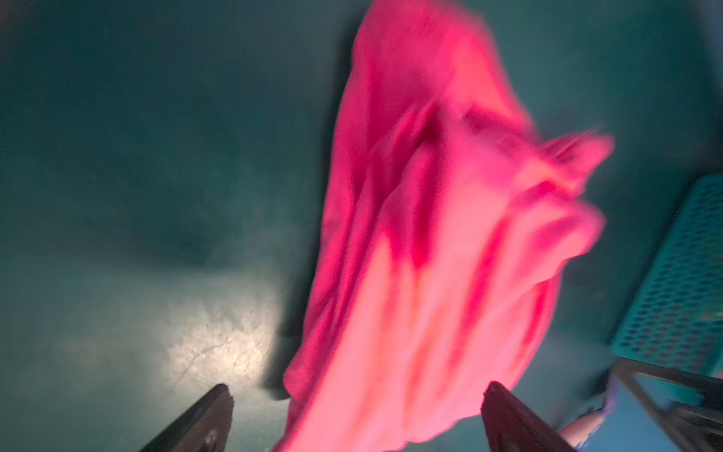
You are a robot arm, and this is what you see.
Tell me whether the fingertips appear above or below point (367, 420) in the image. above
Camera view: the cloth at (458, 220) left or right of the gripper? right
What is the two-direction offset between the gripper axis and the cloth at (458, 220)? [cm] right 4.9 cm / up 4.1 cm
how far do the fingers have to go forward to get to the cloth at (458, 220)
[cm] 4.9 cm
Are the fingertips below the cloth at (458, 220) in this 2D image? yes
